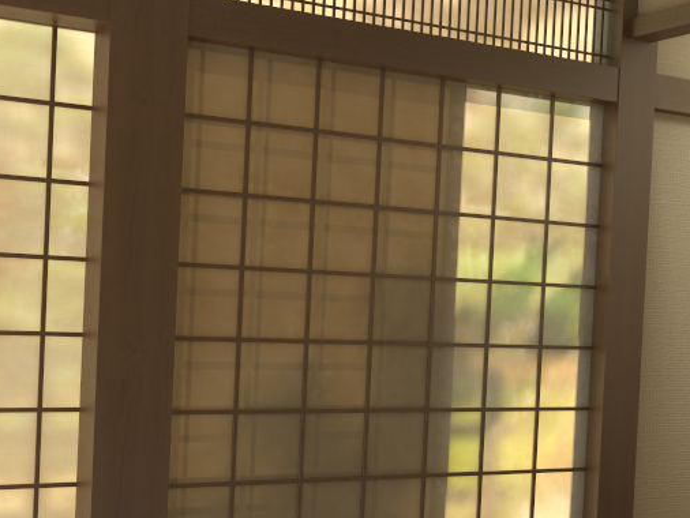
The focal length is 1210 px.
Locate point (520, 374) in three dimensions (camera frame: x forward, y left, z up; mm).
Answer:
(4740, -694, -456)

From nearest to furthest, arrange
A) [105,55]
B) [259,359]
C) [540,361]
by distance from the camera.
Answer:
1. [105,55]
2. [259,359]
3. [540,361]

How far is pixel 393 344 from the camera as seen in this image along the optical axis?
4.49 m

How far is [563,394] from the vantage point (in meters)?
4.83

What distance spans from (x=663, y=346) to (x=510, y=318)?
782 mm

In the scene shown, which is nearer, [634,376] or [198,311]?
[198,311]

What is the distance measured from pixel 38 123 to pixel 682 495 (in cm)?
303

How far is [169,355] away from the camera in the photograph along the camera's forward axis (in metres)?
4.02

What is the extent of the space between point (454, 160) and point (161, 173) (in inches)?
46.3

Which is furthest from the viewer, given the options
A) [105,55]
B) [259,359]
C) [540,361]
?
[540,361]

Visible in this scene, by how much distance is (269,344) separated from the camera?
427 centimetres

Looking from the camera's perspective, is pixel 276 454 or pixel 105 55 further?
pixel 276 454

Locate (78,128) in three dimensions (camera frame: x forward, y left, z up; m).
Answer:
(4.10, 0.87, 0.42)

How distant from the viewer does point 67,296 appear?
4086 millimetres

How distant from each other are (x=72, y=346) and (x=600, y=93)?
7.41ft

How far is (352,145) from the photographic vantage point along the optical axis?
4.42 m

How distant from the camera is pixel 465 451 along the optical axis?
4.63 metres

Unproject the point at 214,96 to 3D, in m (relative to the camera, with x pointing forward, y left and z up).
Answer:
(4.19, 0.44, 0.55)

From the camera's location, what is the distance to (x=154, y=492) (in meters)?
4.00

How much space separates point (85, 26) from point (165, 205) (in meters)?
0.63

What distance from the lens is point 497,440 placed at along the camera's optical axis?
185 inches

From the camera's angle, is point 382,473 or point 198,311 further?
point 382,473

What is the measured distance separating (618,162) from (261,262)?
1560 mm
